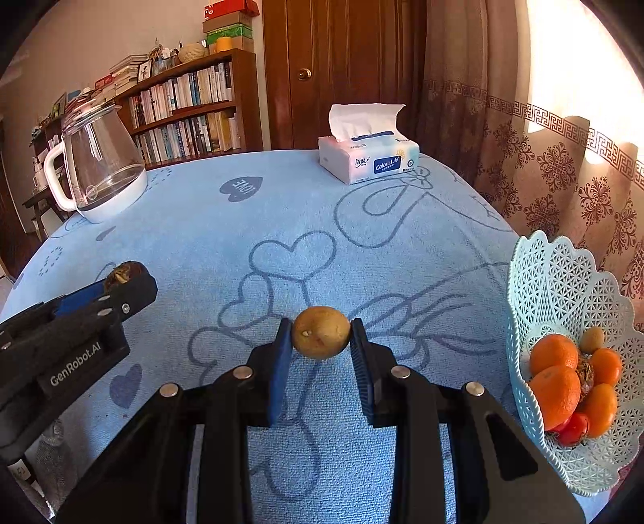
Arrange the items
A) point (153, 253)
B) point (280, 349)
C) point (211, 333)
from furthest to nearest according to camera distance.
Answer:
point (153, 253), point (211, 333), point (280, 349)

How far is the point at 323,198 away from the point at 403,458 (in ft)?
0.890

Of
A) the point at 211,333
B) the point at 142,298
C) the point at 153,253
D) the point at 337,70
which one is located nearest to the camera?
the point at 142,298

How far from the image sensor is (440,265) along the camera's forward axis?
198 mm

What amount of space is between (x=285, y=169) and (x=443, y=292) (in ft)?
0.929

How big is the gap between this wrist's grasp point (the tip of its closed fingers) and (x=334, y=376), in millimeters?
31

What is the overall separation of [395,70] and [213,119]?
94.4cm

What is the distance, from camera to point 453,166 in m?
0.817

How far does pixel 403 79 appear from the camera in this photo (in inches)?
36.84

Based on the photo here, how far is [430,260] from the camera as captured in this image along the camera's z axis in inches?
8.00

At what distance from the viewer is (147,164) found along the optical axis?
3.863 ft

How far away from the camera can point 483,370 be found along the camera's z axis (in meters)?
0.128

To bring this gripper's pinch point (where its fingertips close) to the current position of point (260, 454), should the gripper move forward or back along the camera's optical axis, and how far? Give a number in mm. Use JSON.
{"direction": "back", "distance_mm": 29}

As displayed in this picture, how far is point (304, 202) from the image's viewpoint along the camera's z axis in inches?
10.87

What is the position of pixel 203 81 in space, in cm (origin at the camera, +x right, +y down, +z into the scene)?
(-57.0, -89.3, 86.7)

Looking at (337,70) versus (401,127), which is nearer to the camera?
(337,70)

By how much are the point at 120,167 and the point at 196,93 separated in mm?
981

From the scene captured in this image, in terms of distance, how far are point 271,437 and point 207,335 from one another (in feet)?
0.272

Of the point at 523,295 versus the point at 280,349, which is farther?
the point at 523,295

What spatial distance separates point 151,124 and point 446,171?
4.749 feet

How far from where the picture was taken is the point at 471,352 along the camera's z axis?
0.138 m

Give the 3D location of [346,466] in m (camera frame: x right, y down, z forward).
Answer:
(0.014, 0.104, 0.095)

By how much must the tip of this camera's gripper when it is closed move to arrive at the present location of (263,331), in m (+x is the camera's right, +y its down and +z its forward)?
(-0.038, 0.009, 0.030)

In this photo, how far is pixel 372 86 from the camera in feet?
3.244

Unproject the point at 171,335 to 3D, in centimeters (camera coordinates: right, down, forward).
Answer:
(-10.9, 5.3, 15.5)

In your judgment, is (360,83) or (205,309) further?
(360,83)

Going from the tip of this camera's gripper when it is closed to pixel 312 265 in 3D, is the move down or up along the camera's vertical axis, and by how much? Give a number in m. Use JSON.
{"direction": "up", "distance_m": 0.035}
